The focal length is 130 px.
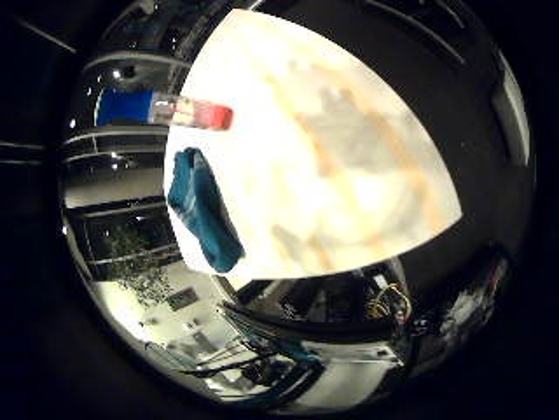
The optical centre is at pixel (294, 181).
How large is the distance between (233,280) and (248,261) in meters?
1.314

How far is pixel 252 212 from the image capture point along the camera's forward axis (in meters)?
0.204

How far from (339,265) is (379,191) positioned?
0.099 meters

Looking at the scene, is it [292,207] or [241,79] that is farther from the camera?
[241,79]

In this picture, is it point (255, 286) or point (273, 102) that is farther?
point (255, 286)

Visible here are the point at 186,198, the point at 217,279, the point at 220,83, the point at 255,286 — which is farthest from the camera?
the point at 217,279

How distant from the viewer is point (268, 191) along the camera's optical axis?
0.183 metres

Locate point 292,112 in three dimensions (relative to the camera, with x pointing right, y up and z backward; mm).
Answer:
(-7, 76, -157)

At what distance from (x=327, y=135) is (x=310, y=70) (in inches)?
3.57

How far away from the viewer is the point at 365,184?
120mm

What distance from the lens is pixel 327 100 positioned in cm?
13.3

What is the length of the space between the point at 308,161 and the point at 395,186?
0.309ft

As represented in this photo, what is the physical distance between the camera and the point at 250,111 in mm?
195

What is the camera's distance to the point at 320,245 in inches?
5.77

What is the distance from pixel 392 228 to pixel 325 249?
79mm

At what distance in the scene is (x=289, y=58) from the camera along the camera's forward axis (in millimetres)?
154

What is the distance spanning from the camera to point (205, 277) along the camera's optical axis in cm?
201.7

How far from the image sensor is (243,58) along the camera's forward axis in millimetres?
208

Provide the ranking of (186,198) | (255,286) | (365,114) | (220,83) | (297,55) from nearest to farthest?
1. (365,114)
2. (297,55)
3. (220,83)
4. (186,198)
5. (255,286)

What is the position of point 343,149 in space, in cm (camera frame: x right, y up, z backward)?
(4.5, 2.4, -12.9)

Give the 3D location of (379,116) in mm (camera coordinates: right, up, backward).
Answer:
(78, 55, -108)

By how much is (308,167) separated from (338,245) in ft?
0.318

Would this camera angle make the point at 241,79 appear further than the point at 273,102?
Yes
